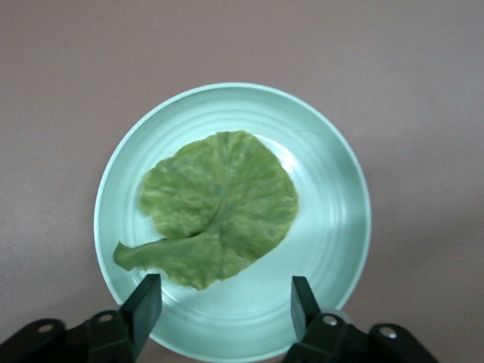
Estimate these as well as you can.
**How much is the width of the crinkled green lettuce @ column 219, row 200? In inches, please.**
5.3

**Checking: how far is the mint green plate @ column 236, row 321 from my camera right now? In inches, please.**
8.6

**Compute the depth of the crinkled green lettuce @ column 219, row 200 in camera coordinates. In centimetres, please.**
22.0

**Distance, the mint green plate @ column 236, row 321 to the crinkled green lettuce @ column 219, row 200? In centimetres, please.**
9.1

